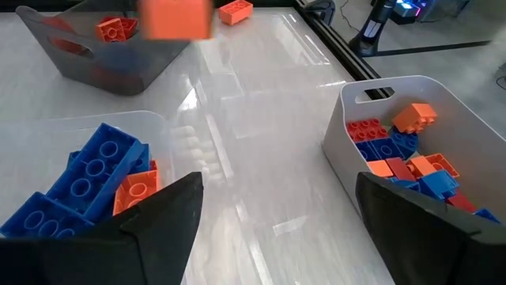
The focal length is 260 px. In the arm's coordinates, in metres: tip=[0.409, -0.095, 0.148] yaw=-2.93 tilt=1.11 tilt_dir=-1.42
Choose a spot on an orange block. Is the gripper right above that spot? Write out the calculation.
Orange block: at (417, 117)
Spot straight below the gripper: (245, 282)
Offset right in the picture ≈ 0.187 m
Offset up in the picture ≈ 0.161 m
Picture right, in the arm's axes = (cos(yaw), sin(yaw)) = (cos(-2.93), sin(-2.93)) = (-0.978, -0.210)
Picture up, in the arm's axes = (-sin(yaw), cos(yaw)) = (0.210, -0.978)
Move = offset right * picture right + offset up * picture up = 0.187 * (-0.978, -0.210) + 0.161 * (0.210, -0.978) = (-0.149, -0.197) m
Goal = tip + move = (0.409, -0.095) + (-0.149, -0.197) = (0.260, -0.292) m
Distance to move = sqrt((-0.149)^2 + (-0.197)^2) = 0.247 m
Lined up (within 0.02 m)? 0.247 >= 0.02, so no
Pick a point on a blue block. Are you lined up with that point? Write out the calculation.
Blue block: at (83, 189)
Spot straight below the gripper: (245, 282)
Offset right in the picture ≈ -0.126 m
Offset up in the picture ≈ 0.039 m
Picture right, in the arm's axes = (cos(yaw), sin(yaw)) = (cos(-2.93), sin(-2.93)) = (-0.978, -0.210)
Picture up, in the arm's axes = (-sin(yaw), cos(yaw)) = (0.210, -0.978)
Move = offset right * picture right + offset up * picture up = -0.126 * (-0.978, -0.210) + 0.039 * (0.210, -0.978) = (0.131, -0.012) m
Goal = tip + move = (0.409, -0.095) + (0.131, -0.012) = (0.540, -0.107) m
Distance to move = sqrt(0.131^2 + (-0.012)^2) = 0.132 m
Lined up (within 0.02 m)? 0.132 >= 0.02, so no
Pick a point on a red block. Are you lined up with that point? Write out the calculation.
Red block: at (401, 171)
Spot straight below the gripper: (245, 282)
Offset right in the picture ≈ 0.158 m
Offset up in the picture ≈ 0.101 m
Picture right, in the arm's axes = (cos(yaw), sin(yaw)) = (cos(-2.93), sin(-2.93)) = (-0.978, -0.210)
Picture up, in the arm's axes = (-sin(yaw), cos(yaw)) = (0.210, -0.978)
Move = offset right * picture right + offset up * picture up = 0.158 * (-0.978, -0.210) + 0.101 * (0.210, -0.978) = (-0.133, -0.132) m
Goal = tip + move = (0.409, -0.095) + (-0.133, -0.132) = (0.276, -0.227) m
Distance to move = sqrt((-0.133)^2 + (-0.132)^2) = 0.187 m
Lined up (within 0.02 m)? 0.187 >= 0.02, so no
